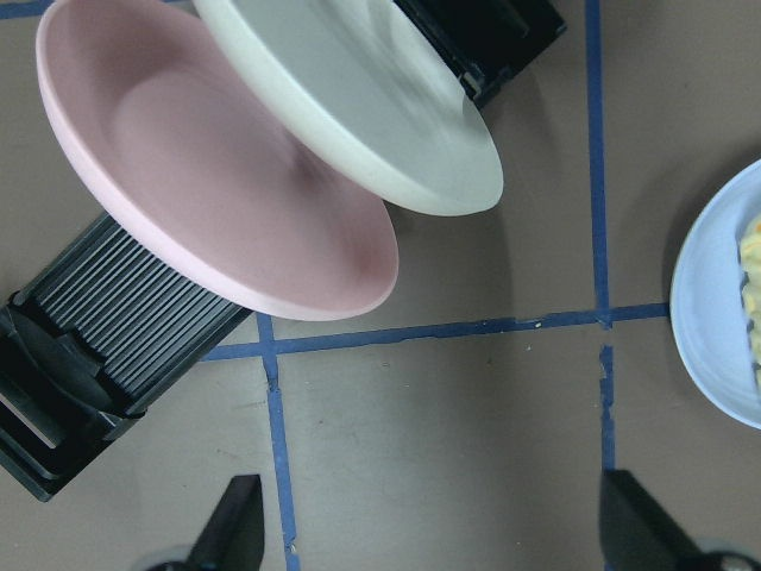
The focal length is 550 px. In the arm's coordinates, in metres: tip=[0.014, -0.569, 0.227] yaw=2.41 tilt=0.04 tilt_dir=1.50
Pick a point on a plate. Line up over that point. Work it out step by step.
Plate: at (168, 137)
Going straight down, the gripper lands at: (393, 324)
Gap right in the picture ≈ -0.109 m
Gap up in the picture ≈ 0.114 m
Picture right, in the arm's axes = (cos(yaw), sin(yaw)) = (cos(2.41), sin(2.41)) = (-0.744, 0.668)
Picture up, in the arm's axes = (-sin(yaw), cos(yaw)) = (-0.668, -0.744)
Move = gap right × picture right + gap up × picture up = -0.109 × (-0.744, 0.668) + 0.114 × (-0.668, -0.744) = (0.005, -0.158) m
Goal = tip + move = (0.014, -0.569) + (0.005, -0.158) = (0.019, -0.727) m
Distance to move = √(0.005² + (-0.158)²) = 0.158 m
Already lined up (within 0.02 m)? 0.158 ≥ 0.02, so no
